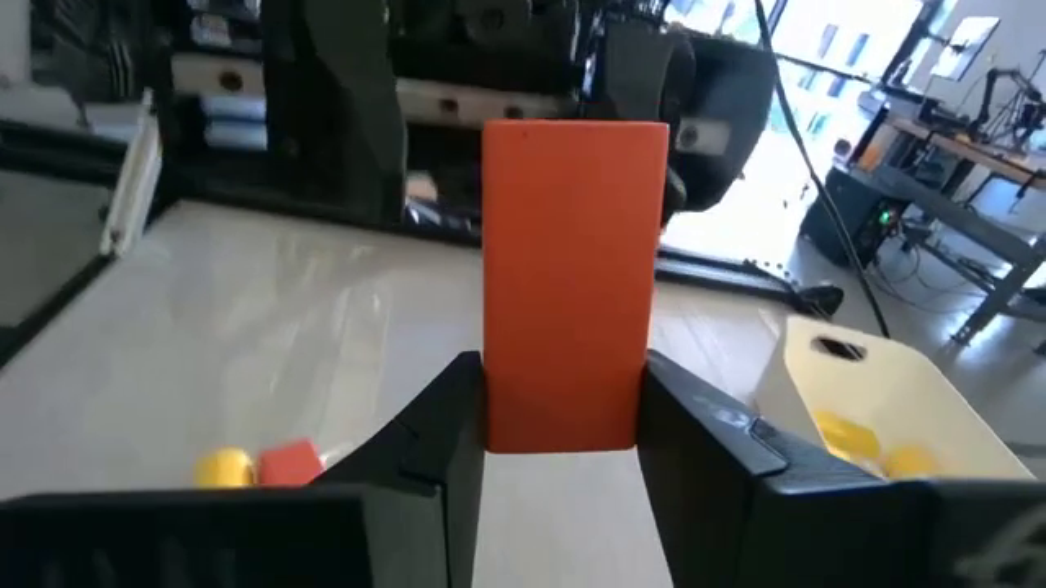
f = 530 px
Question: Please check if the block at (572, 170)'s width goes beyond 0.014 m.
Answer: yep

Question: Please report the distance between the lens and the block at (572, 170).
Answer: 0.084 m

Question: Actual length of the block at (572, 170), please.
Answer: 0.057 m

